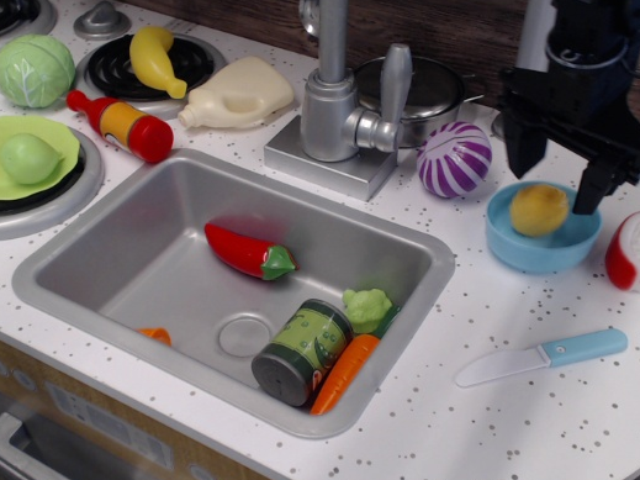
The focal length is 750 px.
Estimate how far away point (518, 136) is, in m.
0.455
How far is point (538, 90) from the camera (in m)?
0.434
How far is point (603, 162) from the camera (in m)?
0.418
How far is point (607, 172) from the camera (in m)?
0.417
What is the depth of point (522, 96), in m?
0.448
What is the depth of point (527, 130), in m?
0.451
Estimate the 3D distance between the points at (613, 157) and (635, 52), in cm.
5.6
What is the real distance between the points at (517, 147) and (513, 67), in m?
0.048
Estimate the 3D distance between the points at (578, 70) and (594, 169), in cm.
6.6
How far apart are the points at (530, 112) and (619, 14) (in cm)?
9.4
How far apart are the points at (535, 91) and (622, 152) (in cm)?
6.0
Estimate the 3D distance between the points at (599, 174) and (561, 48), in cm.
7.7
